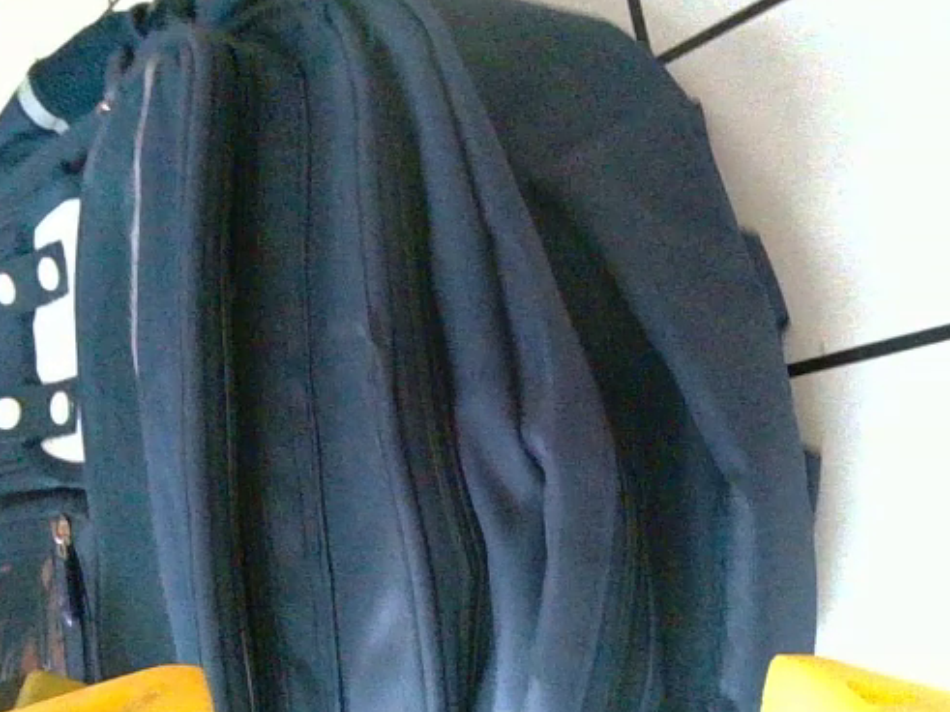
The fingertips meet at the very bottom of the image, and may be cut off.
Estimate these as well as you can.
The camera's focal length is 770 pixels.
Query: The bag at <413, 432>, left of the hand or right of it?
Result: left
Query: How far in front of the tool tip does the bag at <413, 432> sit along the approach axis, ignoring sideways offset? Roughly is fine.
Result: 8 centimeters
